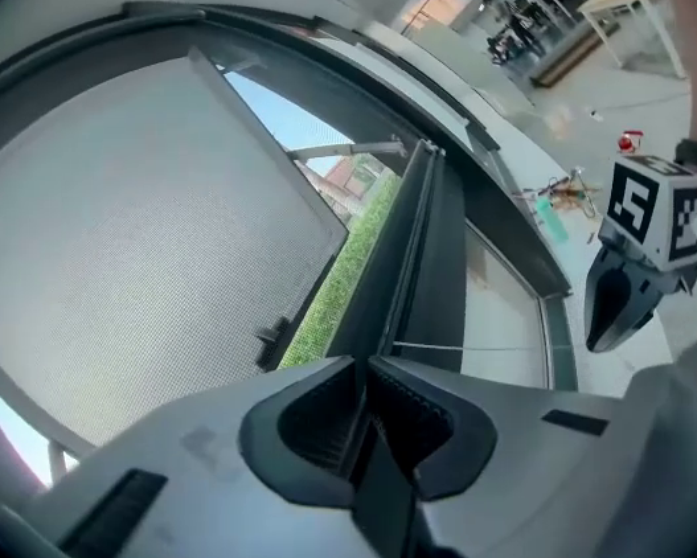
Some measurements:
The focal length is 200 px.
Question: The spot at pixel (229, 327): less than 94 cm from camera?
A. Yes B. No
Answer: A. Yes

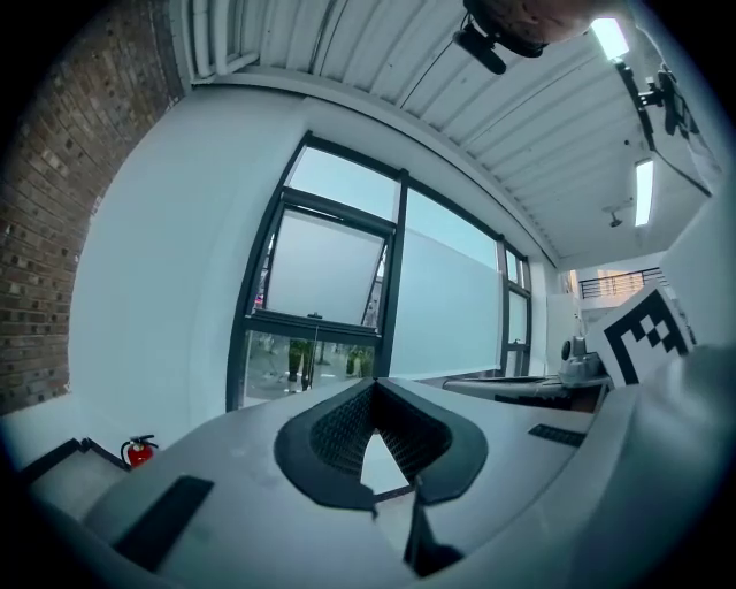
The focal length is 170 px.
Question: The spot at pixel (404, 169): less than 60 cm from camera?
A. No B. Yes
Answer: A. No

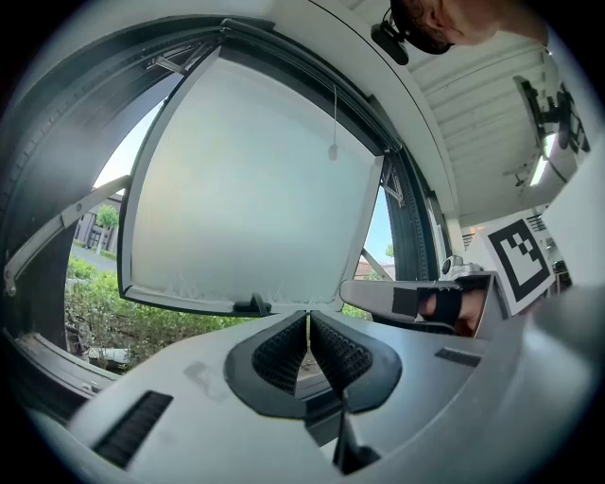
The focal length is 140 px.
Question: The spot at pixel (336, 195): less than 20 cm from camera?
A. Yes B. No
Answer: B. No

